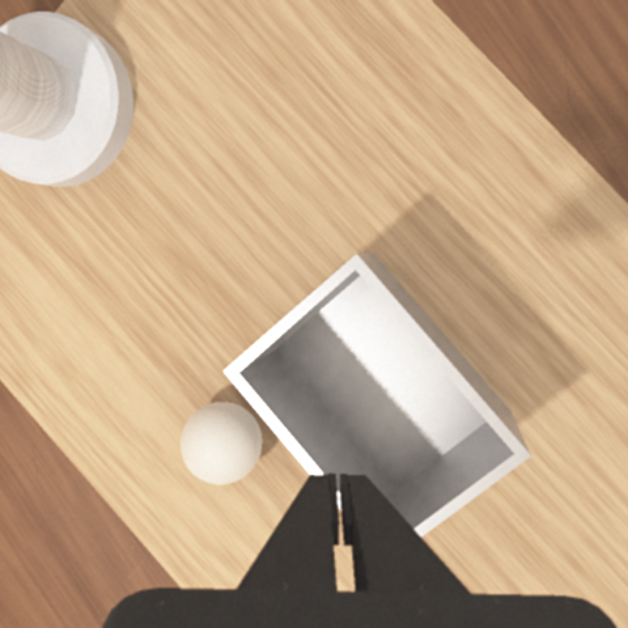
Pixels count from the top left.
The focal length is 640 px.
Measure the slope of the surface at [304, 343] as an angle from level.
0 deg
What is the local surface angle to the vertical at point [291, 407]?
0 deg
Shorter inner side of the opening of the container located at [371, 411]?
6.8 centimetres
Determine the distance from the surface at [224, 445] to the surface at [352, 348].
8.3 centimetres
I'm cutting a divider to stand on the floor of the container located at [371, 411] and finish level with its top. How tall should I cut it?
6.8 centimetres
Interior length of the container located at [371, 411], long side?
9.9 centimetres
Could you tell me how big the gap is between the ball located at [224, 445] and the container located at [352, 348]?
2.6 centimetres
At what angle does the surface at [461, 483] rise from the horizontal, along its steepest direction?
90 deg
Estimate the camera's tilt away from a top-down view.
12 deg
